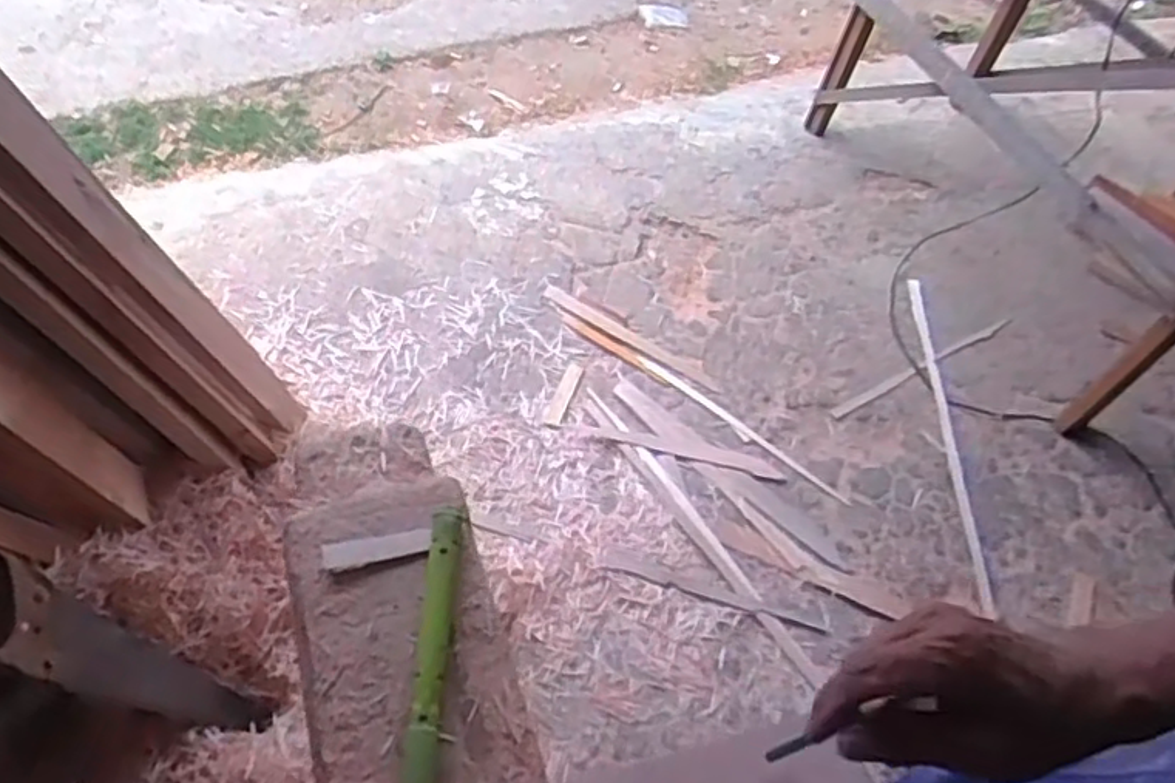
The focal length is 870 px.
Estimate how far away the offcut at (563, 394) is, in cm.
158.4
